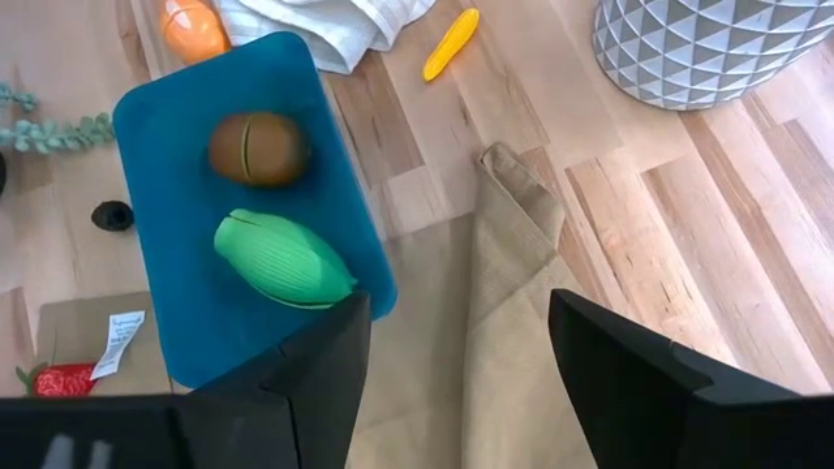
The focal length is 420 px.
To grasp the strawberry at pixel (59, 379), the jaws have to slide left.
To aim the arm at the brown round toy fruit at pixel (258, 150), jog it 114 millimeters to the left and 13 millimeters up.
The z-distance from the camera to the strawberry at pixel (59, 379) is 267 millimeters.
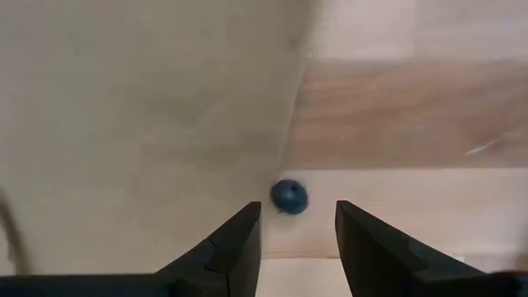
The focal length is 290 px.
To grasp the tan cloth at pixel (137, 89), the jaws have to slide left.
The z-distance from the camera to the small dark ball at pixel (290, 199) is 122 millimeters.
